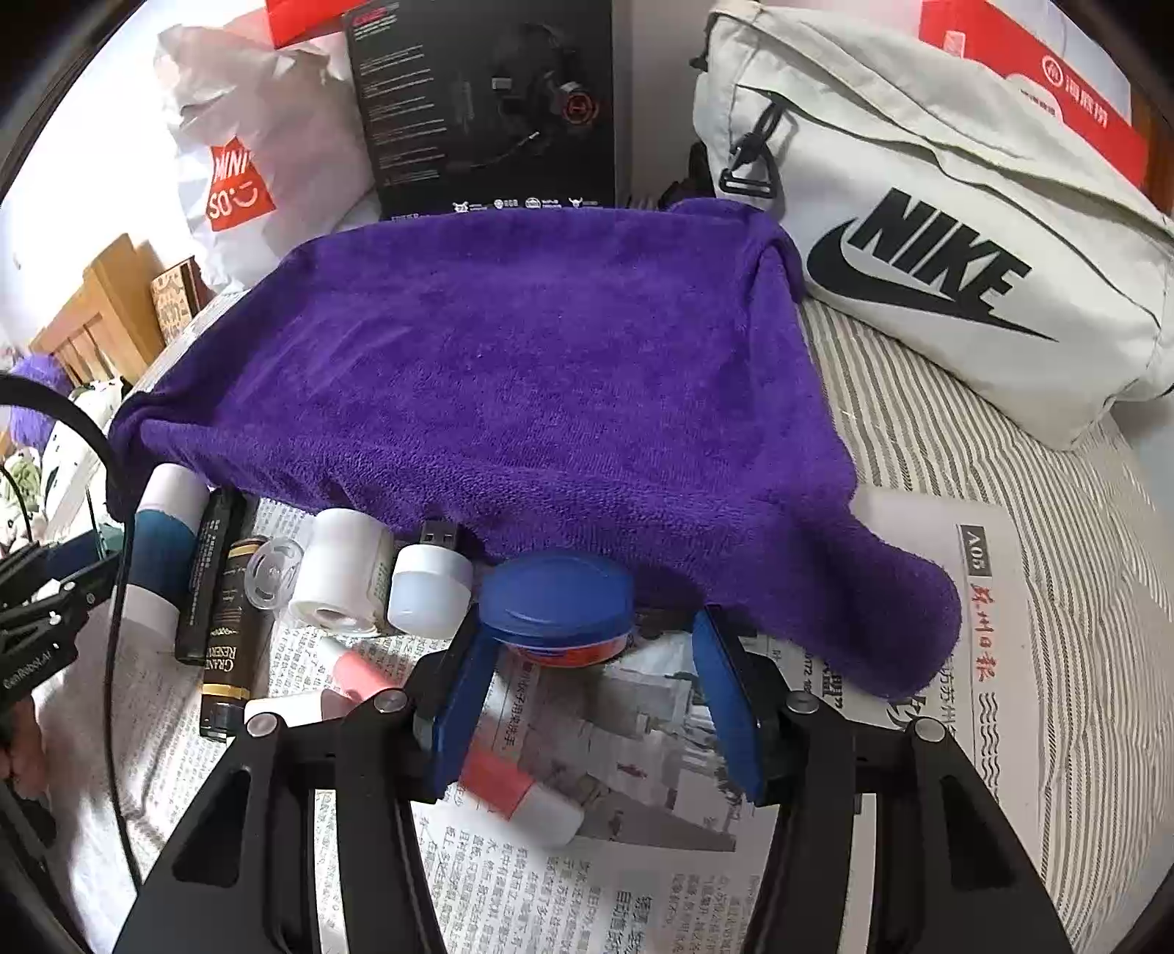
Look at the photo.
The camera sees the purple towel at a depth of 18.8 centimeters.
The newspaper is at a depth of 8.3 centimeters.
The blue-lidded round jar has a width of 3.5 centimeters.
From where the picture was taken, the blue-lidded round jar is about 9.5 centimeters away.
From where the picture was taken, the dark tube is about 11.0 centimeters away.
